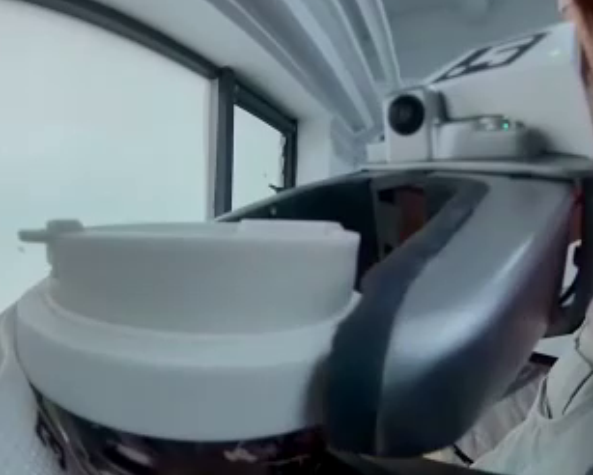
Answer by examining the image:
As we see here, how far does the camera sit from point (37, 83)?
67.1cm

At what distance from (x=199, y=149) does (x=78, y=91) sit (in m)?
0.679

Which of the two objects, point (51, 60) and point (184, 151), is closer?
point (51, 60)

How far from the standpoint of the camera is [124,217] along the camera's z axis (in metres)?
1.010

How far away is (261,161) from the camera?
1973mm

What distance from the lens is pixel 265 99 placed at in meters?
1.921

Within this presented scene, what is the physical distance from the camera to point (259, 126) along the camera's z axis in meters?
1.928

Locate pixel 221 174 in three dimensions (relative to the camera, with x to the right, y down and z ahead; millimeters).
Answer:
(-376, -338, 1521)

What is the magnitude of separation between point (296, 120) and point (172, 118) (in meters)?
1.250

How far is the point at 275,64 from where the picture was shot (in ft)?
4.909

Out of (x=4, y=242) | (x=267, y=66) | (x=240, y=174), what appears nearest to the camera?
(x=4, y=242)

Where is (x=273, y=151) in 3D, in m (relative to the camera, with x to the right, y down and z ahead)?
(-0.146, -0.615, 2.149)

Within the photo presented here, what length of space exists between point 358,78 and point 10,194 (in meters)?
2.168

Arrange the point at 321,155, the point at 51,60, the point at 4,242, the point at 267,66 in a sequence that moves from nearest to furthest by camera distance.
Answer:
the point at 4,242, the point at 51,60, the point at 267,66, the point at 321,155

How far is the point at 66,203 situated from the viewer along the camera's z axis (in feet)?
2.555

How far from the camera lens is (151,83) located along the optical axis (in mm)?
1128

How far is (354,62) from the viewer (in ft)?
6.166

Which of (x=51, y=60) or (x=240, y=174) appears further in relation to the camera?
(x=240, y=174)

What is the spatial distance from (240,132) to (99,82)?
903mm

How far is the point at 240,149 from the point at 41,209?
1192 millimetres

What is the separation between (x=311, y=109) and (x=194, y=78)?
3.099 ft

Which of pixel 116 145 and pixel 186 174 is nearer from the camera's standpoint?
pixel 116 145

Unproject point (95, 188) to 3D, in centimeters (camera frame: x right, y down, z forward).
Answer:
(-68.8, -21.2, 88.4)
